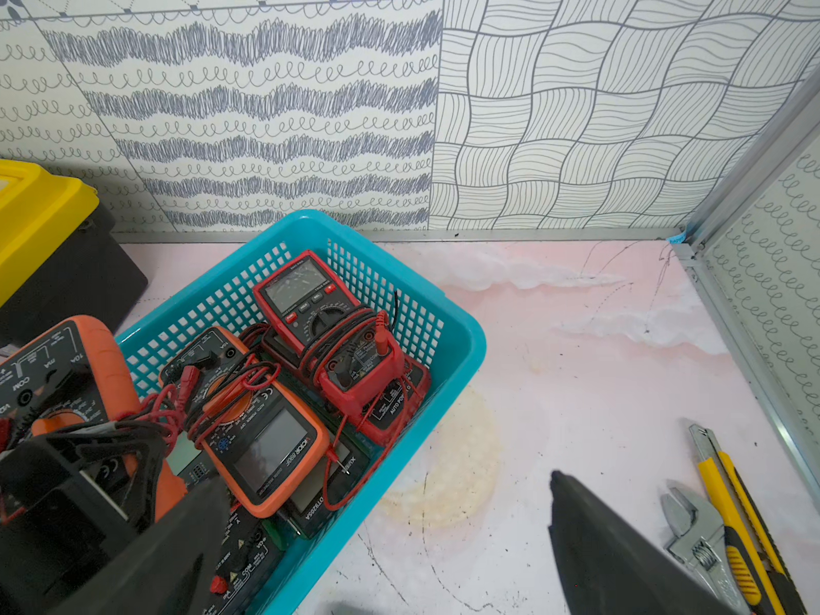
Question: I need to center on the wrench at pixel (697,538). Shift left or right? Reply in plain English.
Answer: Measured against the claw, the wrench at pixel (697,538) lies right.

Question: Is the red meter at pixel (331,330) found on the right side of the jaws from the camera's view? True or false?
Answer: false

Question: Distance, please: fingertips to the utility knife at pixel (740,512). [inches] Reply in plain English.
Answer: Measured at the fingertips, my distance to the utility knife at pixel (740,512) is 15.1 inches.

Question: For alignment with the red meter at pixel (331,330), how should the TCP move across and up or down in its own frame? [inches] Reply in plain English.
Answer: In gripper coordinates, pointing the fingers straight at the red meter at pixel (331,330) calls for a shift of 1.8 inches left and 2.8 inches down.

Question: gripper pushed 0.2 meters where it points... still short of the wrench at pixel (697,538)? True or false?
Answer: false

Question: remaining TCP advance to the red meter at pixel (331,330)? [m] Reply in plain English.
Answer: Ignoring sideways offset, the red meter at pixel (331,330) is ahead of the fingertips along the tool axis by 0.202 meters.

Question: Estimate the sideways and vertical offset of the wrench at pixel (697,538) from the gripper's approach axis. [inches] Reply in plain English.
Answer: The sideways and vertical offset from the gripper's axis to the wrench at pixel (697,538) is 10.4 inches right and 8.2 inches down.

